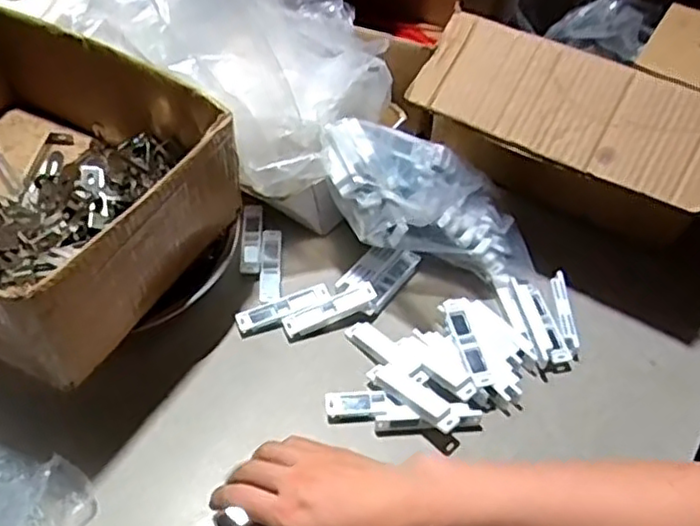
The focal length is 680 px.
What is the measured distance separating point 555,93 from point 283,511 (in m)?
0.439

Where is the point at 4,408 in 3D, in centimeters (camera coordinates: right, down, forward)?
(-32.4, 13.7, 62.4)

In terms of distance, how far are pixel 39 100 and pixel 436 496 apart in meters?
0.560

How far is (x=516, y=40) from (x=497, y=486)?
16.59 inches

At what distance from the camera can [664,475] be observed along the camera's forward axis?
16.59 inches

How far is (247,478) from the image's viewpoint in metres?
0.488

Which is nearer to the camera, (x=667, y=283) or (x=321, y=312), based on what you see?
(x=321, y=312)

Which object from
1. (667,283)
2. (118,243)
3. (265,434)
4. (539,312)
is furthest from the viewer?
(667,283)

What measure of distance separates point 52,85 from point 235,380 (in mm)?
351

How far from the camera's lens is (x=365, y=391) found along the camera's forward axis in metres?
0.612

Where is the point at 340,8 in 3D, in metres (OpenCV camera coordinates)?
(-0.011, -0.278, 0.747)

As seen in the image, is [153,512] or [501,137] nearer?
[153,512]

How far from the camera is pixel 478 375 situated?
601 mm

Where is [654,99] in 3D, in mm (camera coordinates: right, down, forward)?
(269, -144, 609)

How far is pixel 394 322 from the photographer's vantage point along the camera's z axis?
661mm

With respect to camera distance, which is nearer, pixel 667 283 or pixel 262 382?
pixel 262 382

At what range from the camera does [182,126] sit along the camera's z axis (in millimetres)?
619

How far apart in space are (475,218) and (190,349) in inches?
12.64

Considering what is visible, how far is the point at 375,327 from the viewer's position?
25.82 inches

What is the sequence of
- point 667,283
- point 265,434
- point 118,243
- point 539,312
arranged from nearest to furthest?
1. point 118,243
2. point 265,434
3. point 539,312
4. point 667,283

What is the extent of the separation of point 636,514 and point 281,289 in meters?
0.386

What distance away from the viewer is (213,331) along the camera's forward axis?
698 mm

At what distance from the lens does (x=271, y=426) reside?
597 millimetres
